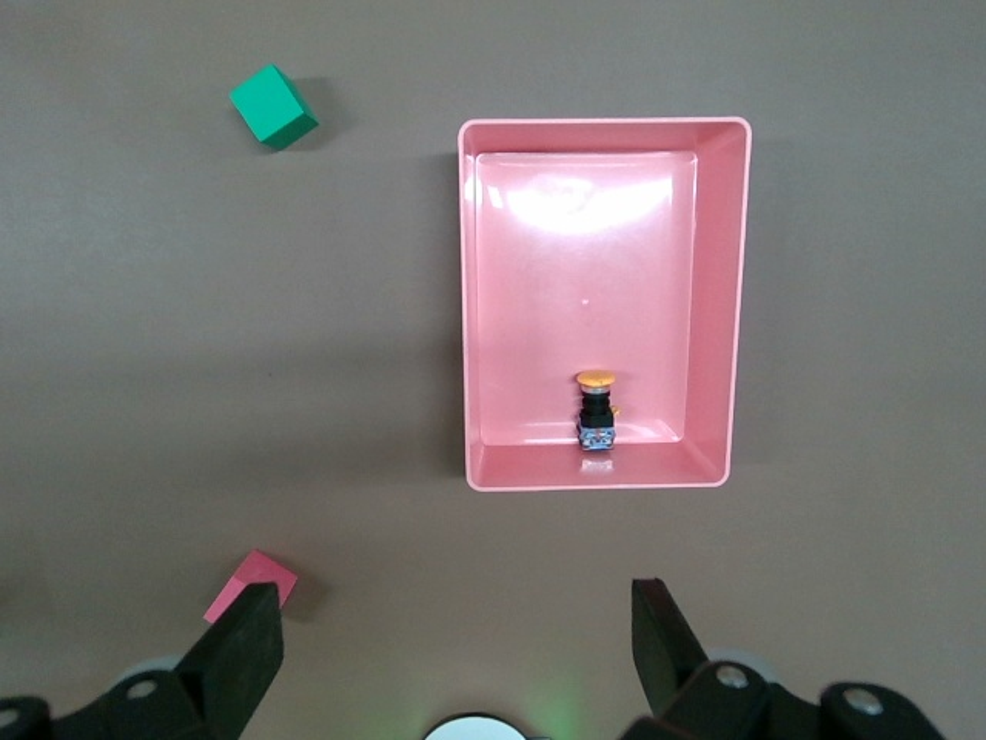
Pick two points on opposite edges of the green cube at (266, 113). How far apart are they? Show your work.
Physical span ≈ 5.5 cm
Opposite edges: (248, 126), (298, 91)
Span in the image = √((298 − 248)² + (126 − 91)²) = 61 px
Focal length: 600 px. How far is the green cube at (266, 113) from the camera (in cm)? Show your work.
Depth = focal length × physical span ÷ span in the image = 600 × 5.5 ÷ 61 = 54.1 cm
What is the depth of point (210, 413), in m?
0.641
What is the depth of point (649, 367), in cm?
62.8
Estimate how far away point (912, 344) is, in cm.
62.3
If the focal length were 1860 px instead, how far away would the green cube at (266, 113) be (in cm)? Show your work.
Depth = focal length × physical span ÷ span in the image = 1860 × 5.5 ÷ 61 = 167.7 cm
